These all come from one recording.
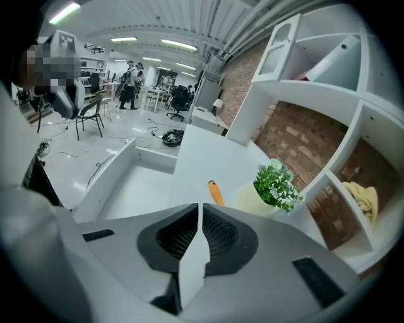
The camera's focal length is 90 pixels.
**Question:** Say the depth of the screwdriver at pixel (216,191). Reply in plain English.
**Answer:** 27.8 cm.

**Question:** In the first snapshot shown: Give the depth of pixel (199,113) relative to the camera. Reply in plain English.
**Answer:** Roughly 153.4 cm from the viewpoint.

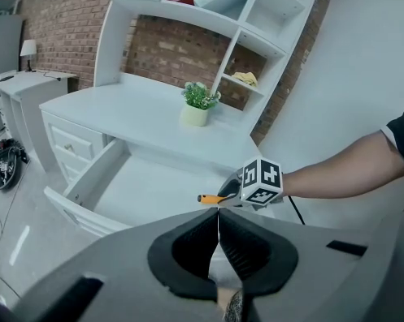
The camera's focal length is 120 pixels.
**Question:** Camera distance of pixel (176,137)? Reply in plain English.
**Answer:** 42.4 cm from the camera.

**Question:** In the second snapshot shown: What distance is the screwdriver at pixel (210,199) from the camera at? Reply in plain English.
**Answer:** About 35.7 cm.

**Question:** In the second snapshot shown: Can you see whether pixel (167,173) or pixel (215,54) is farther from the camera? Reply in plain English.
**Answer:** Looks like pixel (215,54).

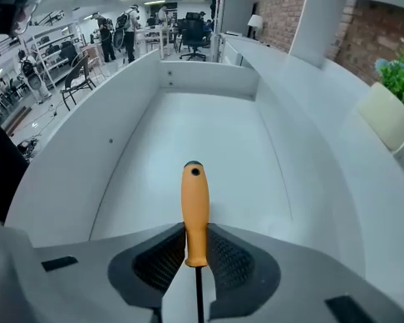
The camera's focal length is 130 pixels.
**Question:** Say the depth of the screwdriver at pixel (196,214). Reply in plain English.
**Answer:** Close to 11.2 cm.

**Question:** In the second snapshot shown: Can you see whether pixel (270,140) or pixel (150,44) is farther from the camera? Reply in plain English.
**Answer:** Pixel (270,140) is farther.

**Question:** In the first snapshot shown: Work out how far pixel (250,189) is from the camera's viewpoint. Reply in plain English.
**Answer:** 26.9 cm from the camera.

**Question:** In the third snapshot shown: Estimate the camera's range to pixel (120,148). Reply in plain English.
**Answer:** Close to 19.2 cm.

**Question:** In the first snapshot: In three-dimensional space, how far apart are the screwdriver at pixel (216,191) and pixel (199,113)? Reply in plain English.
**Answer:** Straight line: 153.0 cm.

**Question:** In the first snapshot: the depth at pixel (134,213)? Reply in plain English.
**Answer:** It's roughly 26.1 cm from the lens.

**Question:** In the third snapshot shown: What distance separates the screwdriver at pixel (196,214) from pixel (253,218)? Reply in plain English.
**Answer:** Straight line: 8.9 cm.

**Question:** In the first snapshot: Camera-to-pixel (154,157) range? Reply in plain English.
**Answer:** 43.4 cm.

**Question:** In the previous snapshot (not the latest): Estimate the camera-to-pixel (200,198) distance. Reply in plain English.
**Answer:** That's 35.4 cm.

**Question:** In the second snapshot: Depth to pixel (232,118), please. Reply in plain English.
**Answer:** It's 80.6 cm away.

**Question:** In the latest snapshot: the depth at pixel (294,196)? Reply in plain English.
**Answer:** 15.3 cm from the camera.

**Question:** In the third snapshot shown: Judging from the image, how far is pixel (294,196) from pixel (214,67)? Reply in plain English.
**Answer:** approx 34.8 cm

